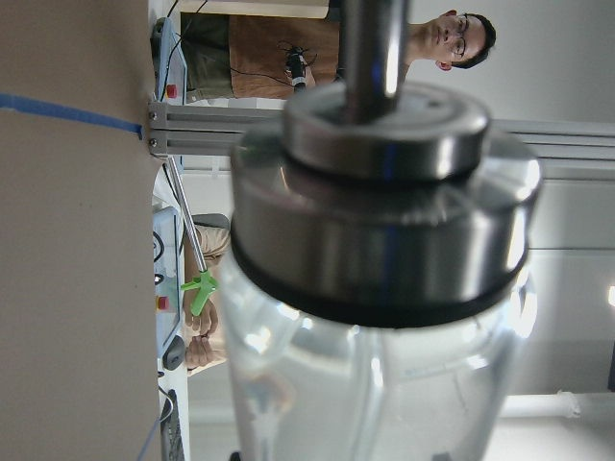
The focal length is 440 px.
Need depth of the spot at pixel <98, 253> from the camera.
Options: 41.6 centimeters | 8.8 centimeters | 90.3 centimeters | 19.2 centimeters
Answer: 41.6 centimeters
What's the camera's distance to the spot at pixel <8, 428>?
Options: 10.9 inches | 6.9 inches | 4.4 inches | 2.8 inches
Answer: 10.9 inches
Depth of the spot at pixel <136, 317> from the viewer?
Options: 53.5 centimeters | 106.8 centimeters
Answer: 53.5 centimeters
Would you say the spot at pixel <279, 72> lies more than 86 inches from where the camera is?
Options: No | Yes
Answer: No
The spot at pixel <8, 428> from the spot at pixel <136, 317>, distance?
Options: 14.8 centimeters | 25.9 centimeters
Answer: 25.9 centimeters
